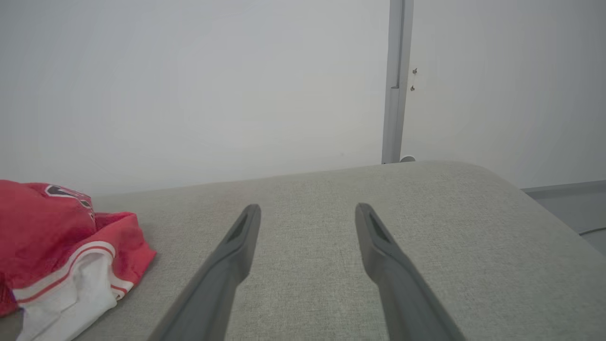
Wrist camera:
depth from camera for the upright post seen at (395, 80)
53.6 cm
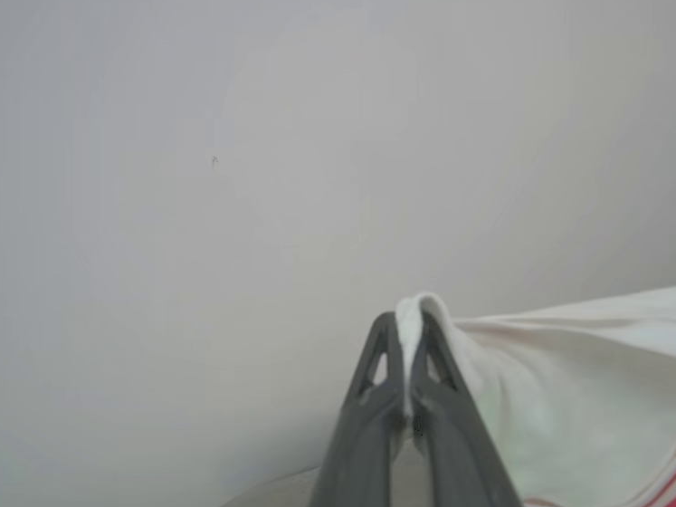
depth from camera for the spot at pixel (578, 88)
38.1 cm
